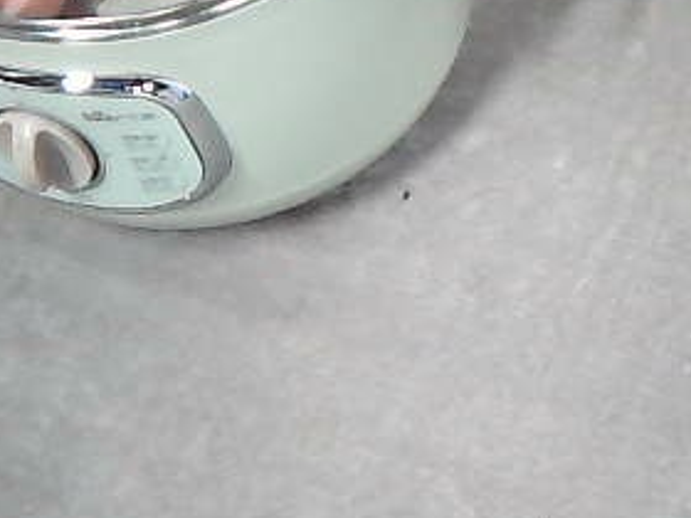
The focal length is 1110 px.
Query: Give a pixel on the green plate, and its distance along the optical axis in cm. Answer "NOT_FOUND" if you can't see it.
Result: NOT_FOUND
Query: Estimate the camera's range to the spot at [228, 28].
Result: 38.8 centimeters.
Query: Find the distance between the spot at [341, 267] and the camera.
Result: 48.2 centimeters.
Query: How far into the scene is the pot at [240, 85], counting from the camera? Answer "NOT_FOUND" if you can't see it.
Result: 40.7 centimeters.
